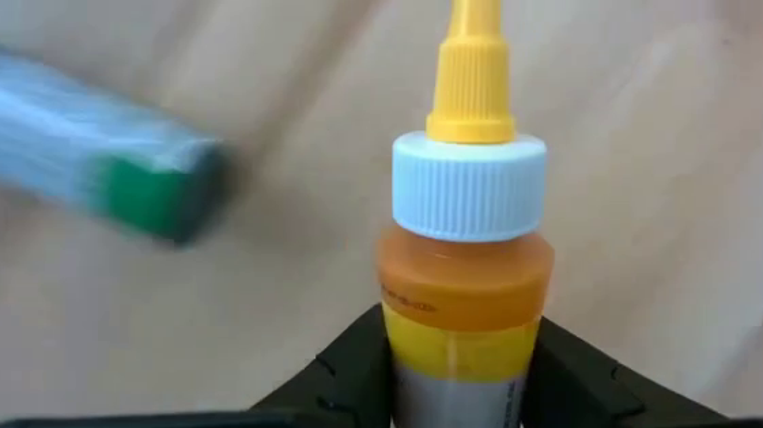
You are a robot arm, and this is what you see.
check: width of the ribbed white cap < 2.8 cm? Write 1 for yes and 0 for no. 1
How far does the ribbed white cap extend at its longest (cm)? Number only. 2.6
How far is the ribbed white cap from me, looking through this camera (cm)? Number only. 7.2
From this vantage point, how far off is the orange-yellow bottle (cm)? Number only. 7.6
